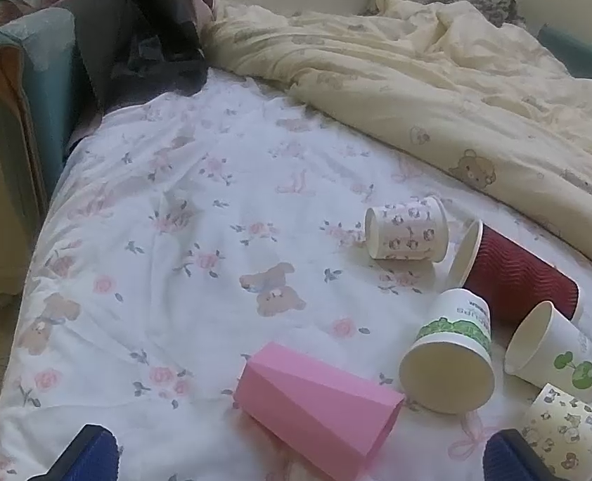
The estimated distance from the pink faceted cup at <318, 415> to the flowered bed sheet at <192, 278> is 197 mm.
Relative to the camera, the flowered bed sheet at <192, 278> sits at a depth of 385 mm.
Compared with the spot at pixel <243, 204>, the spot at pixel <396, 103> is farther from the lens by 149 mm.
